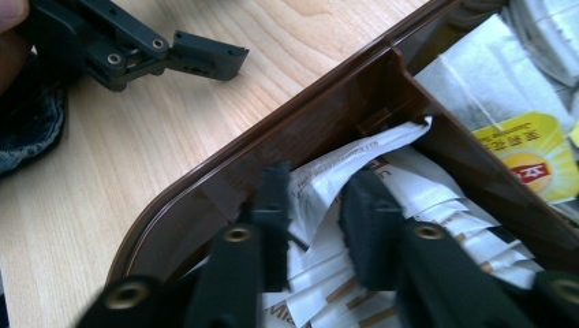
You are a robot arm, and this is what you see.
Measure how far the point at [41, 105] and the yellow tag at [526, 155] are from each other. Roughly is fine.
about 0.27 m
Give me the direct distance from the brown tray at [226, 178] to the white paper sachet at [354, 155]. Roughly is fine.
about 0.04 m
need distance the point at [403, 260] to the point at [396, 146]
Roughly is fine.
about 0.05 m
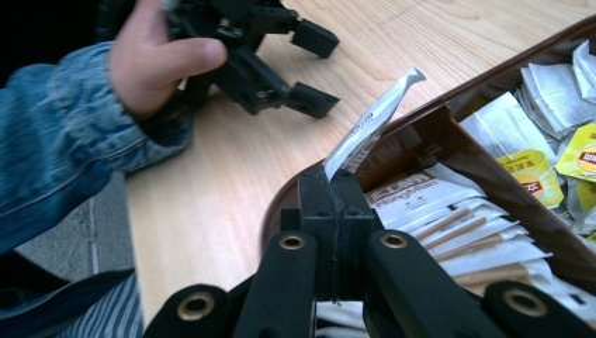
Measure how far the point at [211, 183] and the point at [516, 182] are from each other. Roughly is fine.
about 0.21 m
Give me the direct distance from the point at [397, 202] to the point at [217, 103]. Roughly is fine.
about 0.20 m
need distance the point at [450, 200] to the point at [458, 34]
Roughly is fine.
about 0.18 m
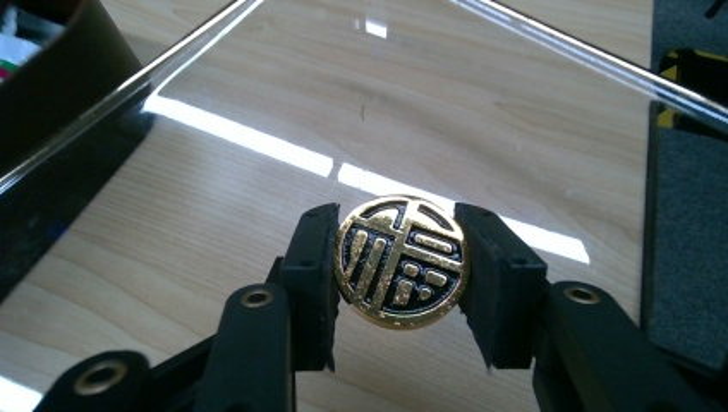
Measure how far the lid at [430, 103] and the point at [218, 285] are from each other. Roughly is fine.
about 0.14 m
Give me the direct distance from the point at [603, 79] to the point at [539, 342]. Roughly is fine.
about 0.21 m
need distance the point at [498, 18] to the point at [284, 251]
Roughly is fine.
about 0.20 m
